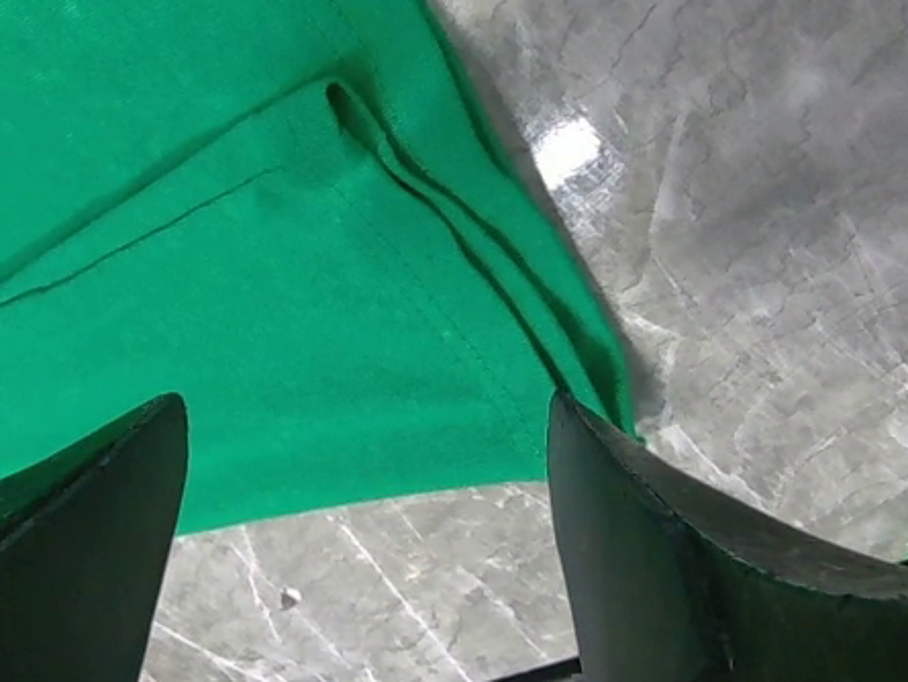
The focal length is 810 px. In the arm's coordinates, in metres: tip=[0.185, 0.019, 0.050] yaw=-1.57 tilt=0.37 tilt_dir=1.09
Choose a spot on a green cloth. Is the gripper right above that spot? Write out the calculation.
Green cloth: at (105, 125)
Where the gripper would land: (426, 291)
Offset right in the image ≈ -0.076 m
Offset up in the image ≈ 0.027 m
Image right, in the arm's axes = (cos(yaw), sin(yaw)) = (cos(-1.57), sin(-1.57)) = (0.001, -1.000)
Image up, in the arm's axes = (-sin(yaw), cos(yaw)) = (1.000, 0.001)
Move = offset right × image right + offset up × image up = -0.076 × (0.001, -1.000) + 0.027 × (1.000, 0.001) = (0.027, 0.076) m
Goal = tip + move = (0.185, 0.019) + (0.027, 0.076) = (0.212, 0.095) m
Length of the move = √(0.027² + 0.076²) = 0.081 m
Lined up (within 0.02 m)? 0.081 ≥ 0.02, so no
